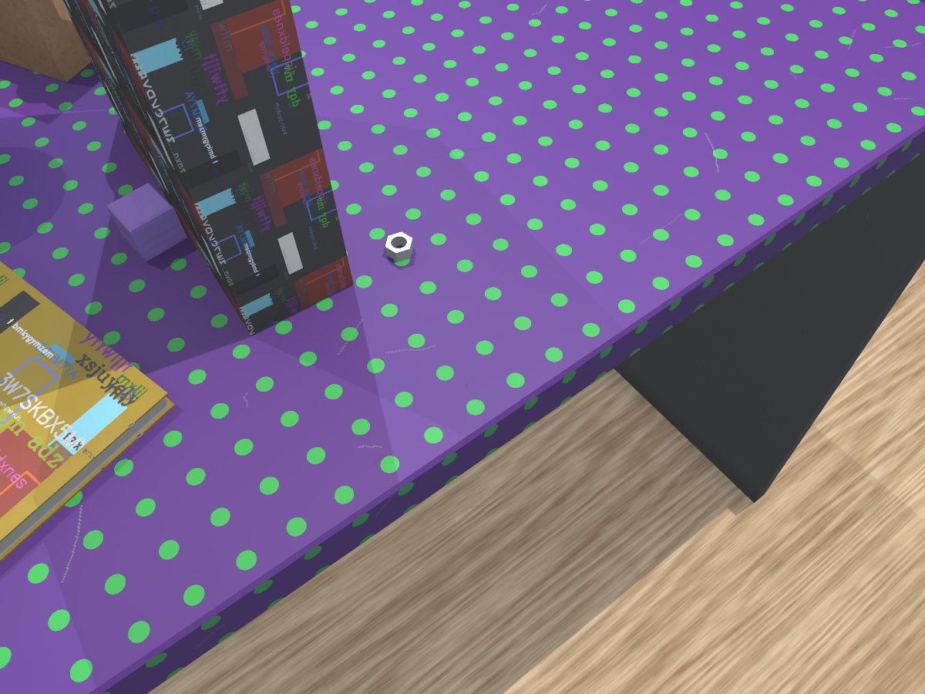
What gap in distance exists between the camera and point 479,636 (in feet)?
3.102

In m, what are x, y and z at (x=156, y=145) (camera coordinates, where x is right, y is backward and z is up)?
(-0.127, -0.327, 0.084)

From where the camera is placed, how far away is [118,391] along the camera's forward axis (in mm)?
354

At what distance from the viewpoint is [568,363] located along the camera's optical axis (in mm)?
368

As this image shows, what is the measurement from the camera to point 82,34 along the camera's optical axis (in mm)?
390

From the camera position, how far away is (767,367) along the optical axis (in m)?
0.864

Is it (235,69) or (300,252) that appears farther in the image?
(300,252)

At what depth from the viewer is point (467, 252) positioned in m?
0.409

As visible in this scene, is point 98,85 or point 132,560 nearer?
point 132,560

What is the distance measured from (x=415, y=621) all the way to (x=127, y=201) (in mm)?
698

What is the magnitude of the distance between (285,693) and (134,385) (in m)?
0.682

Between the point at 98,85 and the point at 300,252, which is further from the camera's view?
the point at 98,85

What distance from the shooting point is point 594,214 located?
42.1 centimetres

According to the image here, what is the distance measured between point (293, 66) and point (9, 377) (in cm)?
19.8

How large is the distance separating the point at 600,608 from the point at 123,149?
0.756 metres

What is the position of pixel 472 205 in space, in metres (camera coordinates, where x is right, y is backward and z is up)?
(0.006, -0.428, 0.077)

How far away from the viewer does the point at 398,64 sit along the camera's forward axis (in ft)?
1.643
